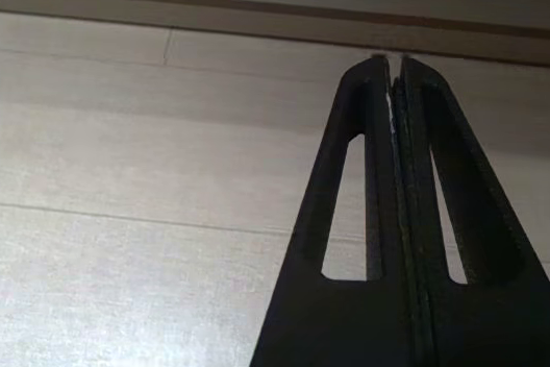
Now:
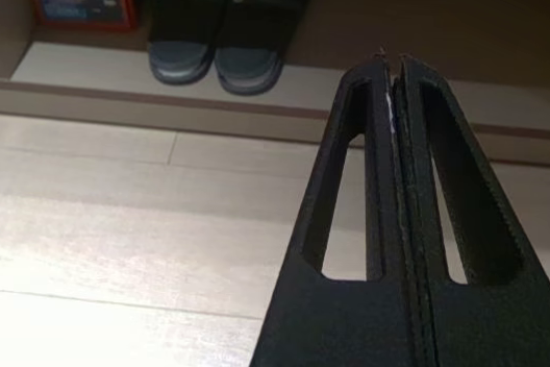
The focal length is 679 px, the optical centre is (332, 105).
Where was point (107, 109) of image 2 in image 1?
[94, 6]
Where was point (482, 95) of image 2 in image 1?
out of view
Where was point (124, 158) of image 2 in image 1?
[115, 60]
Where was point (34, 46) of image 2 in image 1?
out of view
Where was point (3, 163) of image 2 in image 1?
out of view
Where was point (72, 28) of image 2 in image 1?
out of view
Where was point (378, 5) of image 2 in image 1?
out of view
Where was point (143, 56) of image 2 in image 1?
out of view
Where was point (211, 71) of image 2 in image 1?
out of view
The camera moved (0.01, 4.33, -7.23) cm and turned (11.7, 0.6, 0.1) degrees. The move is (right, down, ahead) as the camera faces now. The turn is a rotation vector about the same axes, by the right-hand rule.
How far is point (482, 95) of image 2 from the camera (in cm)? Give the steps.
In image 1: out of view, so can't triangulate
Depth ≈ 89.3 cm
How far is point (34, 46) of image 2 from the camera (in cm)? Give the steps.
In image 1: out of view, so can't triangulate
Depth ≈ 91.5 cm
